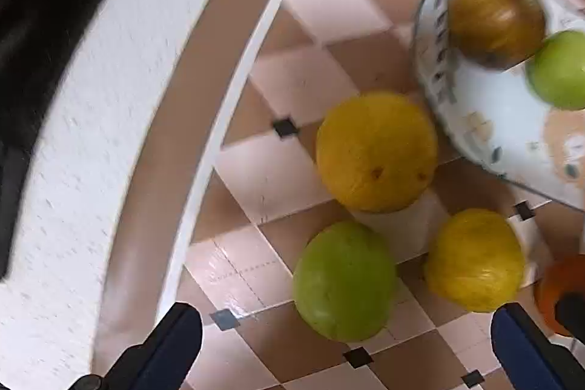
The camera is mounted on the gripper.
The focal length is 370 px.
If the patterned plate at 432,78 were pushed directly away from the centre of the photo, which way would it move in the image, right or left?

Right.

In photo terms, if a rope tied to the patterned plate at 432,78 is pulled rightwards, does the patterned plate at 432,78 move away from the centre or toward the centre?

Away from the centre.

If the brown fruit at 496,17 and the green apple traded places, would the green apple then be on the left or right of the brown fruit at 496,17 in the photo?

Right.

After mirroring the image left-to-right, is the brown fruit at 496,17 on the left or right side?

Left.

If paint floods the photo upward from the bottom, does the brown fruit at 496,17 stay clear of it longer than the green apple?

Yes.

